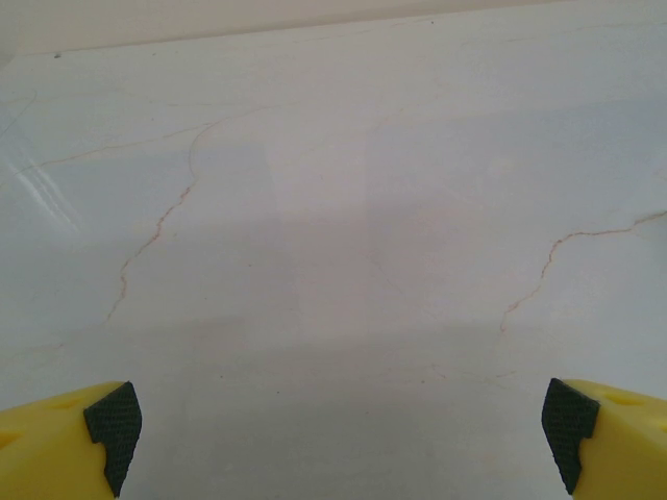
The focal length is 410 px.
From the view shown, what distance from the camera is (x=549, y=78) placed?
304 mm

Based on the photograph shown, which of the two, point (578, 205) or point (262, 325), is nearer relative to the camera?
point (262, 325)

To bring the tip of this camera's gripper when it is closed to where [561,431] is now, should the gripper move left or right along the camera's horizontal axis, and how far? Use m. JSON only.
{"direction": "right", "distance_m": 0.047}

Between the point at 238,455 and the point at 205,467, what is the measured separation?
12 millimetres

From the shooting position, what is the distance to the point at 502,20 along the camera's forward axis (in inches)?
14.69

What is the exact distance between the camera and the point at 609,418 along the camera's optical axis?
0.072 m

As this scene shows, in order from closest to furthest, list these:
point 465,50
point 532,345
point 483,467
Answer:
point 483,467, point 532,345, point 465,50

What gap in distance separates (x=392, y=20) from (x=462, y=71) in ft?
0.378

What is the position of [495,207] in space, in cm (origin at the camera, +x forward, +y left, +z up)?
(22.3, -8.8, 2.3)

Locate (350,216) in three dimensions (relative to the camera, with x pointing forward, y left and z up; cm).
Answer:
(22.6, -0.9, 1.8)

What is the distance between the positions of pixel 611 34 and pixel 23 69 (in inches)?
20.61

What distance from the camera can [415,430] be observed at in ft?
0.499

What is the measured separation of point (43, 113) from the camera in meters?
0.323

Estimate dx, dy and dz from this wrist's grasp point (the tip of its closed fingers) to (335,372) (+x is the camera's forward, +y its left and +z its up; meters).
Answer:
(0.075, 0.001, -0.016)

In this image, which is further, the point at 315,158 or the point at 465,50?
the point at 465,50

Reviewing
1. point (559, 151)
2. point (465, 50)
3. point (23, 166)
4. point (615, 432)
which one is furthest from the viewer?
point (465, 50)

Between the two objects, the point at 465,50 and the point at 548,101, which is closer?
the point at 548,101

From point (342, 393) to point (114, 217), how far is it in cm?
17.0

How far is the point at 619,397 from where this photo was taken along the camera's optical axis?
0.261 ft

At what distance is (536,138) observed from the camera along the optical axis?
259 millimetres

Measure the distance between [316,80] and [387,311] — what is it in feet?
0.712

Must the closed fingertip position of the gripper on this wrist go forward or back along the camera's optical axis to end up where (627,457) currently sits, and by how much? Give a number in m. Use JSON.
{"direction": "back", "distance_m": 0.026}

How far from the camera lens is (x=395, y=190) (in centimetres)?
23.7

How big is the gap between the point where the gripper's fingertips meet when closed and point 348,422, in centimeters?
7.0

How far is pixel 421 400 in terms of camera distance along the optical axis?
0.523 feet

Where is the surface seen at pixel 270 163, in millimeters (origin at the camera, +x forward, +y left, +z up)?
(261, 41, 55)
